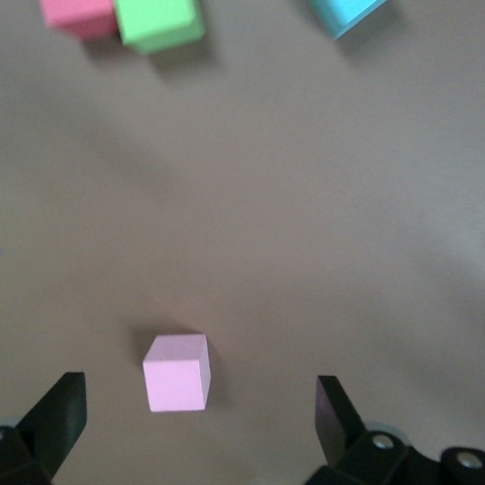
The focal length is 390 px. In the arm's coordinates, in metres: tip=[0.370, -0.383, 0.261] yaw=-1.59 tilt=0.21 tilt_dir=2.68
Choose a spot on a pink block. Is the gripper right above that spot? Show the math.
Pink block: pixel (87, 19)
Spot straight below the gripper: (239, 236)
Error right in the picture ≈ -0.125 m
Error up in the picture ≈ 0.203 m
Picture right, in the arm's axes = (cos(yaw), sin(yaw)) = (cos(-1.59), sin(-1.59)) = (-0.019, -1.000)
Picture up, in the arm's axes = (-sin(yaw), cos(yaw)) = (1.000, -0.019)
Move = error right * picture right + error up * picture up = -0.125 * (-0.019, -1.000) + 0.203 * (1.000, -0.019) = (0.205, 0.121) m
Goal = tip + move = (0.370, -0.383) + (0.205, 0.121) = (0.575, -0.262) m
Distance to move = sqrt(0.205^2 + 0.121^2) = 0.238 m
Lined up (within 0.02 m)? 0.238 >= 0.02, so no
